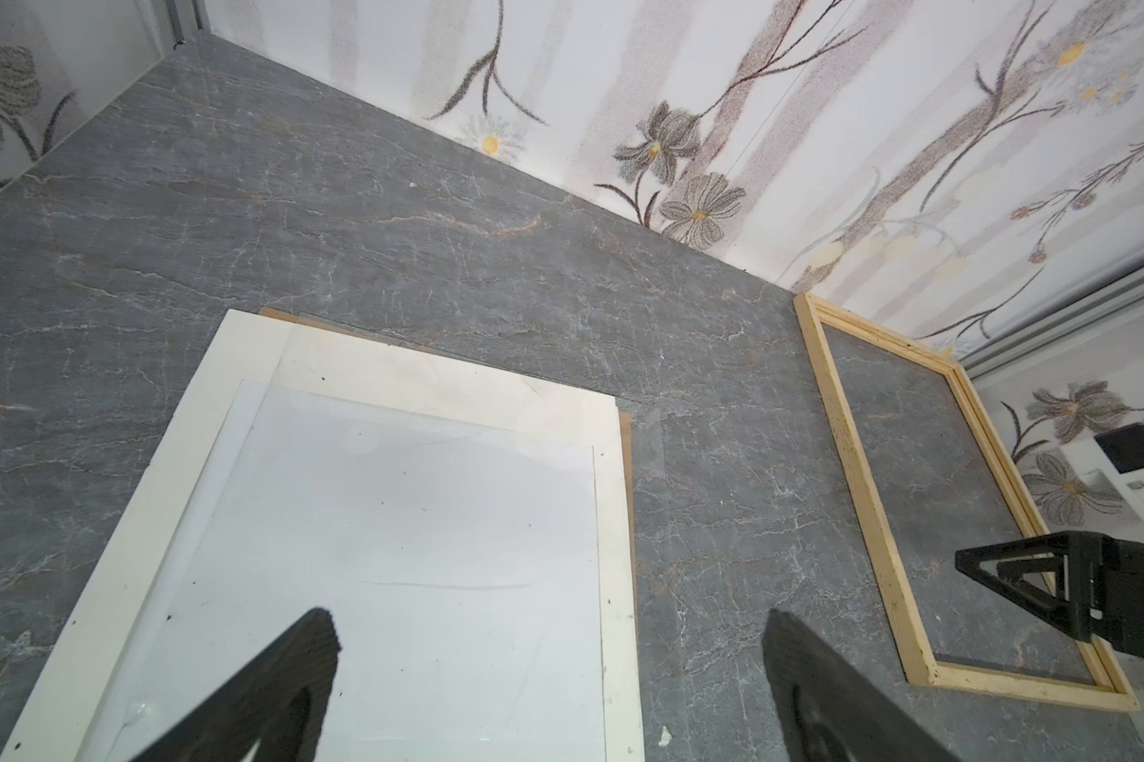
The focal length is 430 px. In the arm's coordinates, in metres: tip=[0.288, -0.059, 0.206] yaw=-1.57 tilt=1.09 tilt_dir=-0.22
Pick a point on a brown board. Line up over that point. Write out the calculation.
Brown board: pixel (293, 318)
Where the gripper would land: (410, 665)
Offset right in the image ≈ -0.118 m
Offset up in the image ≈ 0.201 m
Image right, in the arm's axes = (cos(yaw), sin(yaw)) = (cos(-1.57), sin(-1.57)) = (0.001, -1.000)
Image up, in the arm's axes = (-sin(yaw), cos(yaw)) = (1.000, 0.001)
Move = offset right * image right + offset up * image up = -0.118 * (0.001, -1.000) + 0.201 * (1.000, 0.001) = (0.201, 0.118) m
Target = tip + move = (0.288, -0.059) + (0.201, 0.118) = (0.489, 0.059) m
Length of the move = sqrt(0.201^2 + 0.118^2) = 0.233 m
Lined up already (within 0.02 m)? 0.233 >= 0.02, so no
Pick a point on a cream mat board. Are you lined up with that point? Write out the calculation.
Cream mat board: pixel (131, 536)
Where the gripper would land: (410, 665)
Offset right in the image ≈ -0.151 m
Offset up in the image ≈ 0.052 m
Image right, in the arm's axes = (cos(yaw), sin(yaw)) = (cos(-1.57), sin(-1.57)) = (0.001, -1.000)
Image up, in the arm's axes = (-sin(yaw), cos(yaw)) = (1.000, 0.001)
Move = offset right * image right + offset up * image up = -0.151 * (0.001, -1.000) + 0.052 * (1.000, 0.001) = (0.052, 0.151) m
Target = tip + move = (0.288, -0.059) + (0.052, 0.151) = (0.340, 0.092) m
Length of the move = sqrt(0.052^2 + 0.151^2) = 0.160 m
Lined up (within 0.02 m)? 0.160 >= 0.02, so no
